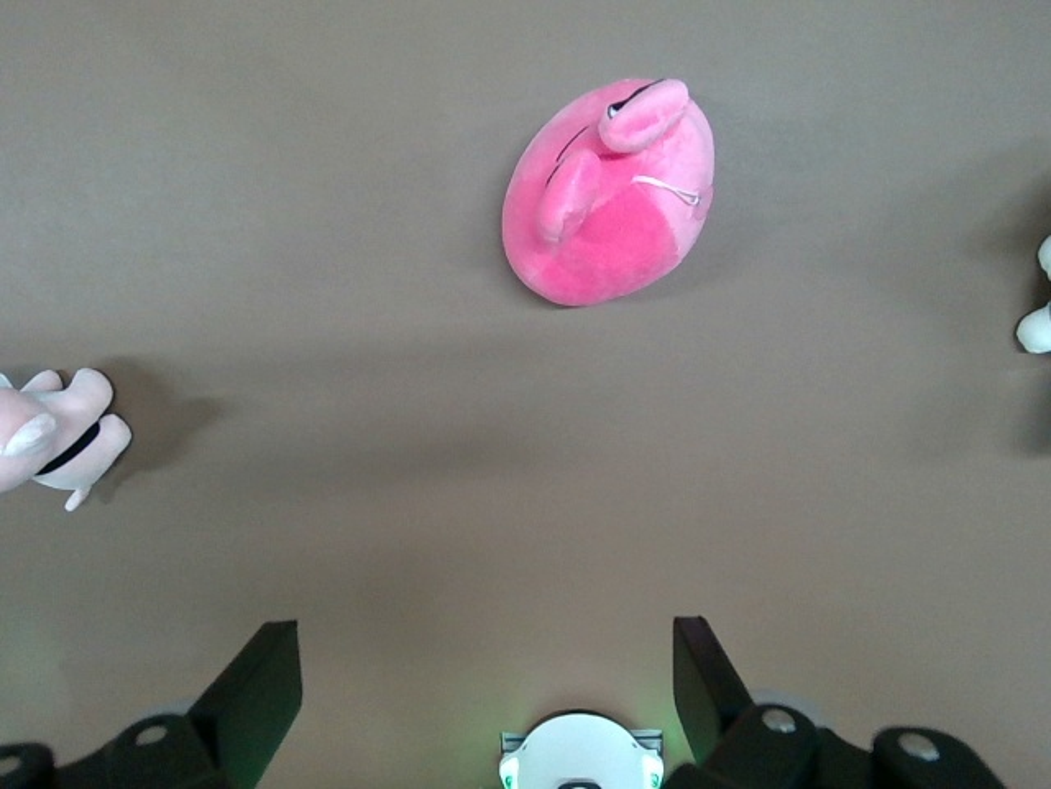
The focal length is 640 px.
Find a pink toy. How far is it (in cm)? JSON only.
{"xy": [608, 201], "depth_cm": 44.9}
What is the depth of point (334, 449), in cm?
66.6
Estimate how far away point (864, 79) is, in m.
0.552
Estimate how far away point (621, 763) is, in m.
0.684
